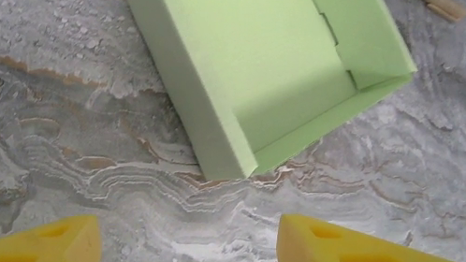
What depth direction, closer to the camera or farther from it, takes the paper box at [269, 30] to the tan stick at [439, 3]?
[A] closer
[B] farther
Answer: B
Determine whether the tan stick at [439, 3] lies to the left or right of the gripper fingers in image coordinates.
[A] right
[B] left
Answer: A
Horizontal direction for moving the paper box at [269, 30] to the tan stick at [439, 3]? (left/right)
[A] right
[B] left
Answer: A
